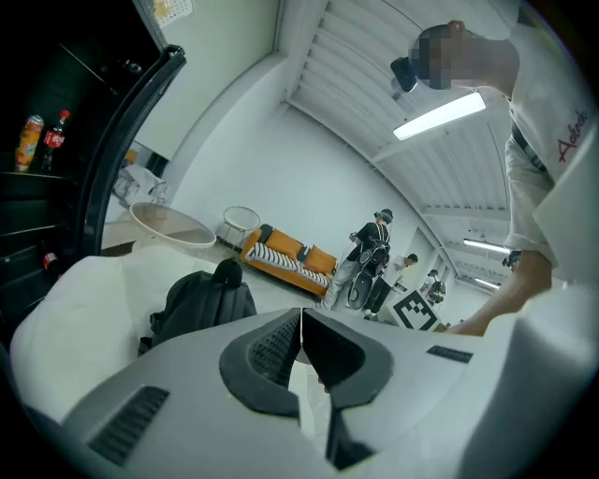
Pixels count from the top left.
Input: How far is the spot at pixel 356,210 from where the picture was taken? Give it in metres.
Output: Maybe 2.61 m.
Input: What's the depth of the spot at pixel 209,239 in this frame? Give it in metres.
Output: Depth: 0.95 m.
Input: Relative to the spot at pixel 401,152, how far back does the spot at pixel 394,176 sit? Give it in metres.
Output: Depth difference is 0.57 m.
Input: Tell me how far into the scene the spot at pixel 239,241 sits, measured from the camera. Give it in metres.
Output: 2.21 m, roughly.
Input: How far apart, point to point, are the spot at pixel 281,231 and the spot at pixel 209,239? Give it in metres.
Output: About 1.47 m.
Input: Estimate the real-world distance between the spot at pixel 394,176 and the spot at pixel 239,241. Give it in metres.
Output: Close to 3.31 m.
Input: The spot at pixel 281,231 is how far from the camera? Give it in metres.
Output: Approximately 2.36 m.
